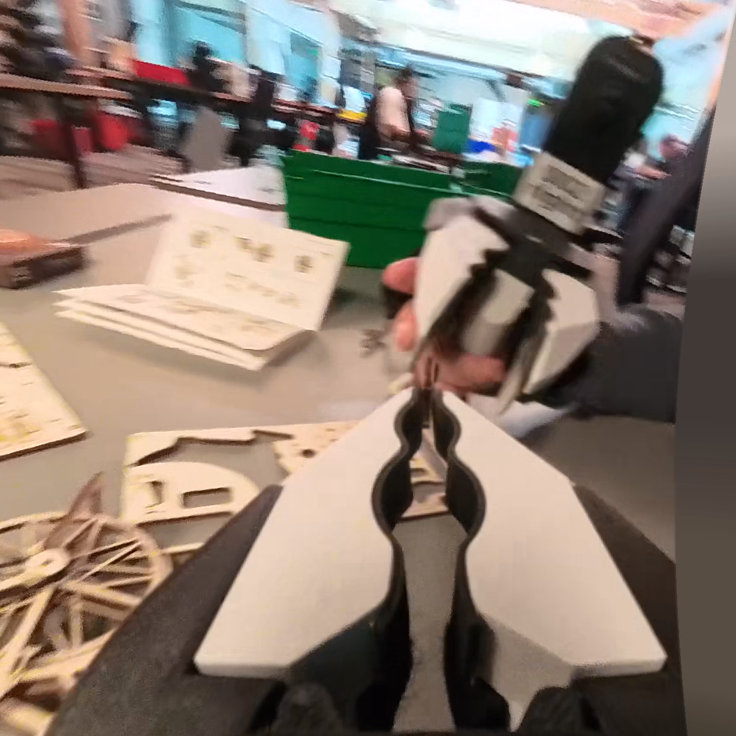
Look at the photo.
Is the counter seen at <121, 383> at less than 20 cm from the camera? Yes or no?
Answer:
No
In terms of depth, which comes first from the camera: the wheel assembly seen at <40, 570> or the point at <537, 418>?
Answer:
The wheel assembly seen at <40, 570>, it seems.
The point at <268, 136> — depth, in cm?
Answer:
497.0 cm from the camera.
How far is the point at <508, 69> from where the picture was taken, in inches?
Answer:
It's roughly 211.1 in from the lens.
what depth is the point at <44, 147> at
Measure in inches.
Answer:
It's 199.9 in away.
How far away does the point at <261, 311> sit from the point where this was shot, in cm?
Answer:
About 45.3 cm.
